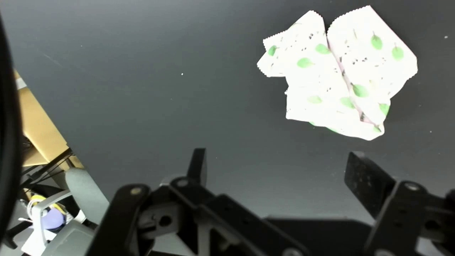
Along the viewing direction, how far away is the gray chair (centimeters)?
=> 147.3 cm
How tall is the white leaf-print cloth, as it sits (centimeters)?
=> 7.4 cm
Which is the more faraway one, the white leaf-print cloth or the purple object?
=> the purple object
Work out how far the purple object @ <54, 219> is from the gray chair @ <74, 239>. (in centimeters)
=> 20.2 cm
